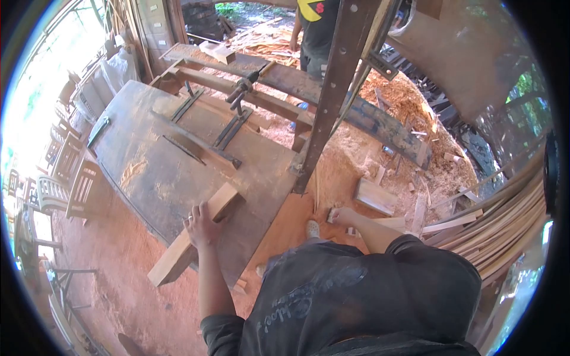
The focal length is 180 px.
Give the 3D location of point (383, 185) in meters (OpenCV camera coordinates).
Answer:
(0.996, 0.125, 1.607)

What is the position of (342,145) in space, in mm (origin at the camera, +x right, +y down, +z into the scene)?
(526, -243, 1561)

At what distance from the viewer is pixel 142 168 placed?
71.3 centimetres

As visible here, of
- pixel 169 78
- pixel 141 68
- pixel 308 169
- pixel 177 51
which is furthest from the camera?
pixel 141 68

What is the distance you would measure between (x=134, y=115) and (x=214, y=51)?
0.717 meters

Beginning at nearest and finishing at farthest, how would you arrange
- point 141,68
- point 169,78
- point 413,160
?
1. point 413,160
2. point 169,78
3. point 141,68

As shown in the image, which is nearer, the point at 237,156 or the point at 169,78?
the point at 237,156

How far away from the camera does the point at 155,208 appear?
658mm

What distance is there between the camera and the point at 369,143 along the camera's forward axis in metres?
1.630

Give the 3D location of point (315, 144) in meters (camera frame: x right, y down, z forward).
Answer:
(0.090, -0.078, 0.499)

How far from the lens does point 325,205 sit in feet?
4.645

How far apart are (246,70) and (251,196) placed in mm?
886

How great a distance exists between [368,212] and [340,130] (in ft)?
2.700

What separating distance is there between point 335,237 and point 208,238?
120.7cm

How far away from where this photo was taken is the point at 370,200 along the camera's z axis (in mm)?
1435

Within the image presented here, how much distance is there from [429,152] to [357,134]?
0.822m

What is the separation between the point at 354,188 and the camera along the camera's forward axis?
1.529m

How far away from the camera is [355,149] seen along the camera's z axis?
160.7 cm

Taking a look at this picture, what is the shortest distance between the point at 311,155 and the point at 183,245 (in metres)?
0.496

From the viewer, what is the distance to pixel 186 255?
1.642 feet

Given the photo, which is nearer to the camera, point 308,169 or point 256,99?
point 308,169

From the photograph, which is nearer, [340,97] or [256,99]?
[340,97]

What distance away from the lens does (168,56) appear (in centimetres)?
125.2
